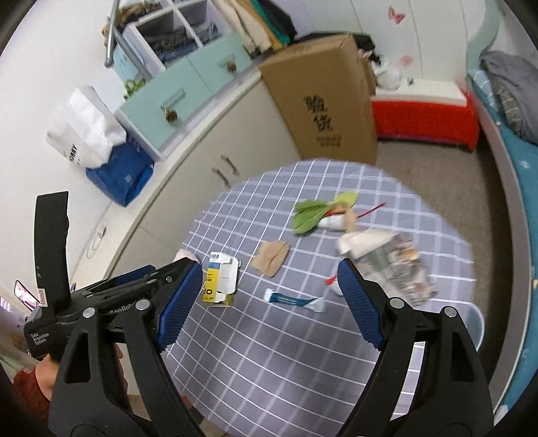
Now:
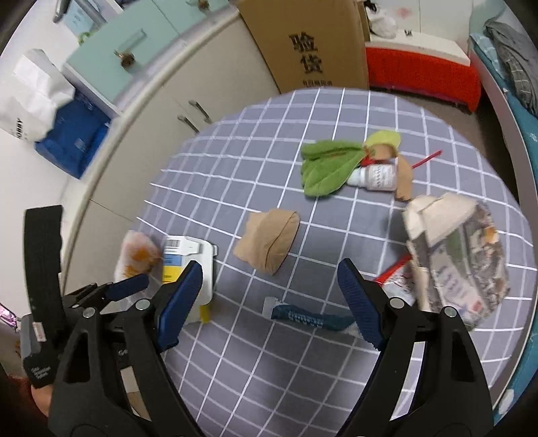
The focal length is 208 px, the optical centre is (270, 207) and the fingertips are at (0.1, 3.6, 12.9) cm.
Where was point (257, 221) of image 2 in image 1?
[265, 247]
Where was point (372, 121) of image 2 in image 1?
[343, 185]
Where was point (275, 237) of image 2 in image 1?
[274, 255]
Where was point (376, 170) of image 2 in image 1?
[333, 218]
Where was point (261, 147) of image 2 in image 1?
[272, 202]
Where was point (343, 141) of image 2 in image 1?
[320, 200]
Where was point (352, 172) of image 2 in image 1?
[320, 220]
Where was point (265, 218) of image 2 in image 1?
[270, 245]
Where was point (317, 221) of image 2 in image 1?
[300, 248]
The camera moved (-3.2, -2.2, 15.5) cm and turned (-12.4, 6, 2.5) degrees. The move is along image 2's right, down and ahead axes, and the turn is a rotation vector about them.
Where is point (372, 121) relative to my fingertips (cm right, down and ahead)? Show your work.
In image 1: (343, 185)
Lens distortion: too large to triangulate
Estimated depth ≈ 22.0 cm
Right of the camera ≈ 12.6 cm
Down from the camera ≈ -10.6 cm
Offset = (right, down, depth) - fingertips = (12.6, -10.6, 22.0) - (0.1, 3.6, 12.9) = (12.5, -14.2, 9.1) cm
Between the fingers? no
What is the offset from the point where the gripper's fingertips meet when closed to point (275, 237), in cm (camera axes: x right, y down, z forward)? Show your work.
In image 1: (274, 255)
Lens distortion: too large to triangulate
Estimated depth ≈ 19.2 cm
Right of the camera = (x - centre x) * depth / focal length = (275 - 270) * 19.2 / 208 = 0.5 cm
Down from the camera = (y - centre y) * depth / focal length = (237 - 207) * 19.2 / 208 = 2.8 cm
Offset = (right, down, depth) - fingertips = (0.5, 2.8, 19.2) - (0.1, 3.6, 12.9) = (0.4, -0.8, 6.3) cm
Between the fingers? no
